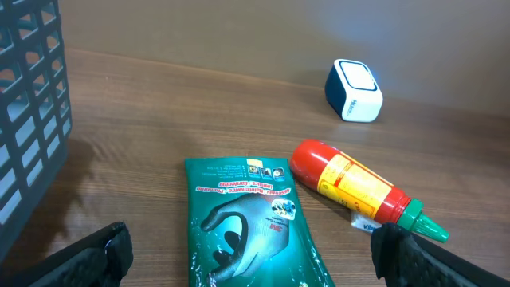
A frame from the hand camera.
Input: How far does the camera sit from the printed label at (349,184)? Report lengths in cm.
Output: Around 30 cm.
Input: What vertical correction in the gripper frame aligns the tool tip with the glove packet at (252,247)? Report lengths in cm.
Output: 12 cm down.
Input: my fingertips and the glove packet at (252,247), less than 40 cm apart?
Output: Yep.
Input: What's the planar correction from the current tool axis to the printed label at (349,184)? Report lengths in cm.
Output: 11 cm to the right, 10 cm down.
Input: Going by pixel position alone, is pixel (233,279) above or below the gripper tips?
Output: Below.
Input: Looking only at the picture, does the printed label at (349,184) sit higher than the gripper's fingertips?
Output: Yep.
